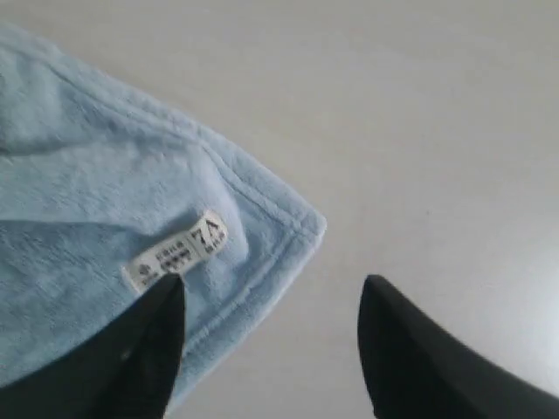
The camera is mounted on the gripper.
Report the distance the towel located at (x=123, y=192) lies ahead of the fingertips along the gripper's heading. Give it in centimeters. Roughly 11.2 centimeters
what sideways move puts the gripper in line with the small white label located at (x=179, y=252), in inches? Left 2.0 inches
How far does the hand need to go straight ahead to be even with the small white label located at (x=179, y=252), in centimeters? Roughly 10.4 centimeters
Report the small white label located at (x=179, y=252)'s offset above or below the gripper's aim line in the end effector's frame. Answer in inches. Down 1.6 inches
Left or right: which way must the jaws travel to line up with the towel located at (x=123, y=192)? Left
